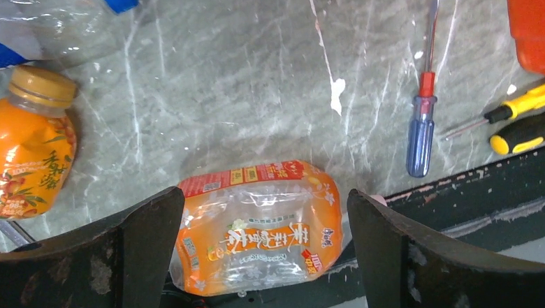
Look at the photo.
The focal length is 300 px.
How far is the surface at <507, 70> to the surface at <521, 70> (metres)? Somewhere around 0.014 m.
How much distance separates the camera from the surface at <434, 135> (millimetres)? Its depth is about 303 mm.
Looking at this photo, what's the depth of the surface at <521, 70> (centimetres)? Close to 28.8 cm.
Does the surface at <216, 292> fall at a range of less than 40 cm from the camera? Yes
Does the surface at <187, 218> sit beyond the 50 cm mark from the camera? No
